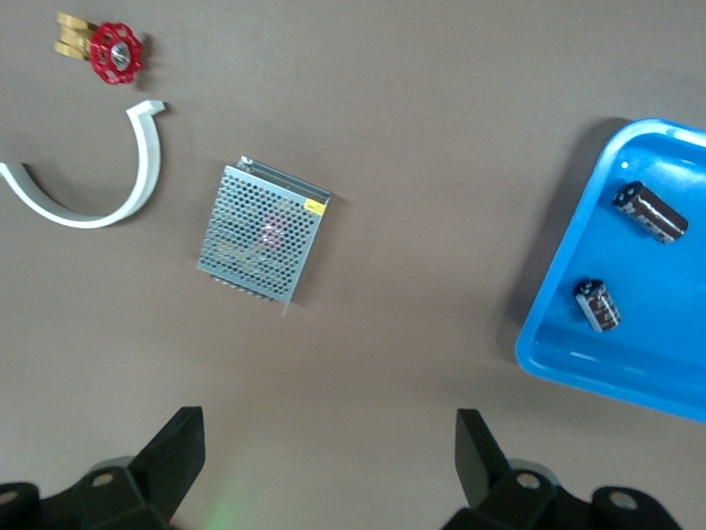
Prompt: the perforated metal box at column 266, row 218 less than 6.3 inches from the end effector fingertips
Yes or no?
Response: no

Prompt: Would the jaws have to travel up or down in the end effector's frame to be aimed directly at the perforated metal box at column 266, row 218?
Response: up

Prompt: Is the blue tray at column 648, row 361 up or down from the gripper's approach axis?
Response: down

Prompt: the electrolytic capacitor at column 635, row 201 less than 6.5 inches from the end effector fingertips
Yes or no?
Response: no

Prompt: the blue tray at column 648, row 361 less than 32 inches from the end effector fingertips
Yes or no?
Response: yes

